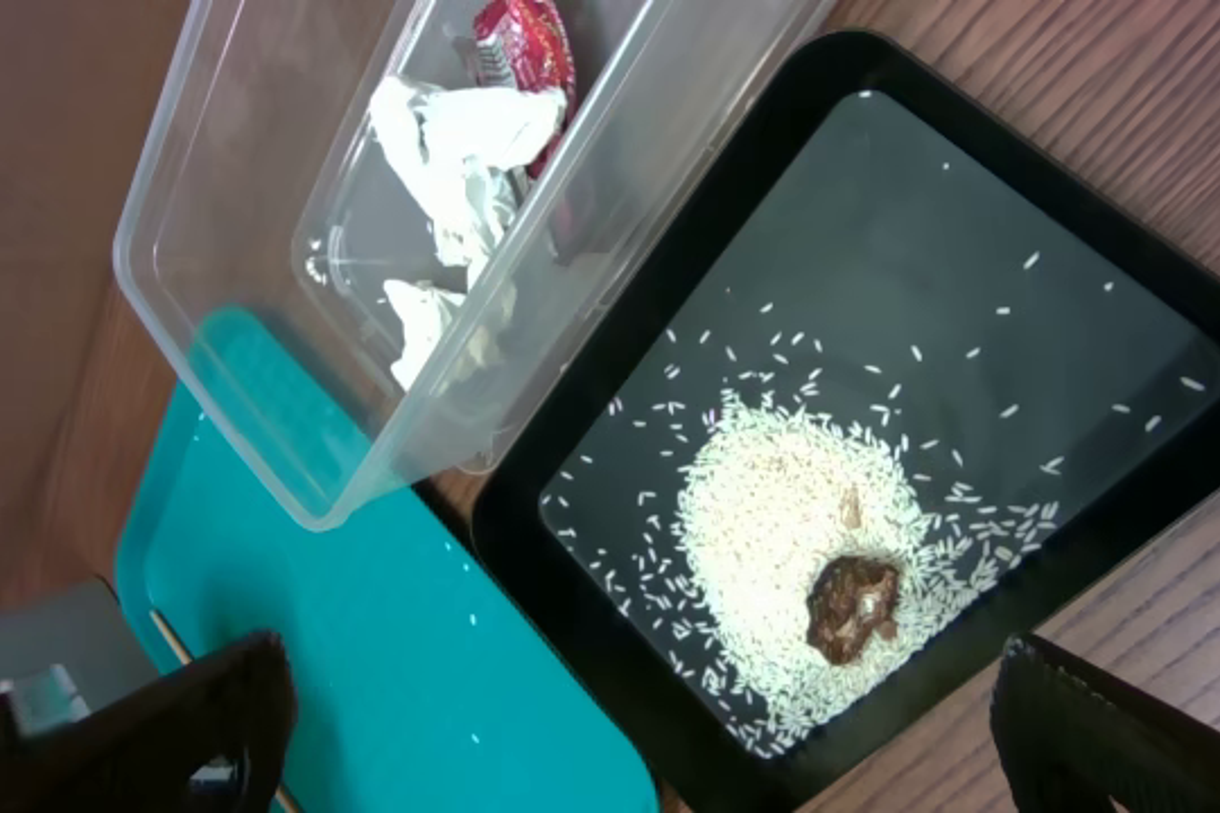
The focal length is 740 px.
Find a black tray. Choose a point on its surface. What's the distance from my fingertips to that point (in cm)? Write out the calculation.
Where the fingertips would meet: at (638, 672), depth ≈ 9.5 cm
Black tray: at (1175, 315), depth ≈ 23.8 cm
Forward = object depth - fingertip depth = 23.8 - 9.5 = 14.3 cm
Right of the fingertips ≈ 17.6 cm
Down from the fingertips ≈ -6.4 cm
Straight-line distance = √(forward² + right² + down²) = √(14.3² + 17.6² + (-6.4)²) = 23.6 cm
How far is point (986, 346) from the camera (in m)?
0.27
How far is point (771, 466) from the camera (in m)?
0.31
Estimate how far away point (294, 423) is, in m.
0.40
